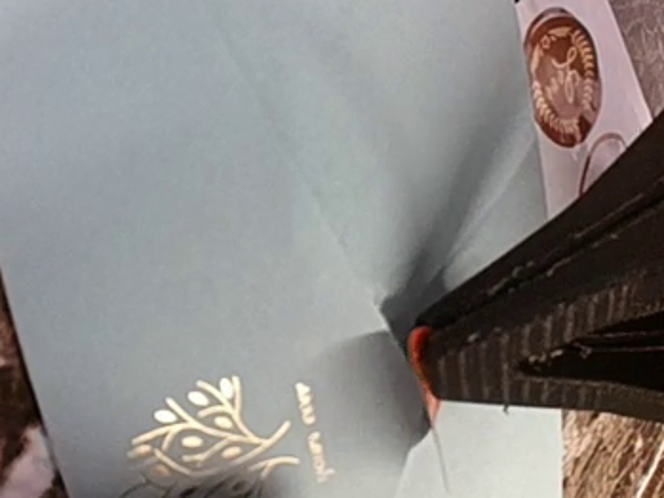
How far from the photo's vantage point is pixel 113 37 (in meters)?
0.078

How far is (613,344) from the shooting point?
11.3 cm

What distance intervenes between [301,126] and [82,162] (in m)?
0.034

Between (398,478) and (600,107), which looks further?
(600,107)

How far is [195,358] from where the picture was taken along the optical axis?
8.9 cm

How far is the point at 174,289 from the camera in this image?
87 mm

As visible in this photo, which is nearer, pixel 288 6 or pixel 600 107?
pixel 288 6

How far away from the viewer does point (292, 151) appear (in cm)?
9.7

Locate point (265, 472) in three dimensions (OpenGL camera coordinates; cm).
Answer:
(-1.0, -3.5, -9.8)

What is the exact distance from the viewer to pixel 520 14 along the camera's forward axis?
133mm

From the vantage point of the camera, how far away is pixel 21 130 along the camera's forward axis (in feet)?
0.237

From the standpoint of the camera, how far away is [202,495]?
0.092 m

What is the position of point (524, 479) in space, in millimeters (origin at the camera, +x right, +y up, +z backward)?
(46, -55, -145)

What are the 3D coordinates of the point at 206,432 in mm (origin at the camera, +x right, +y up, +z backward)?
(-18, -27, -91)

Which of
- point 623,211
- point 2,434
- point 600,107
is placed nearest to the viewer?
point 2,434

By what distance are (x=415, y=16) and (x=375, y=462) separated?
80mm

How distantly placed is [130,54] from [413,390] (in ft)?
0.247

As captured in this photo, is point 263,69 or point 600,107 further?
point 600,107

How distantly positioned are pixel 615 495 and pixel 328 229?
146 mm

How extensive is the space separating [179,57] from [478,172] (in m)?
0.064

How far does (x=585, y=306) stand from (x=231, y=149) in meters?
0.057

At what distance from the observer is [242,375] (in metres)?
0.094

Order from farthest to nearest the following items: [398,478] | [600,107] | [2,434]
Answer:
[600,107] → [398,478] → [2,434]
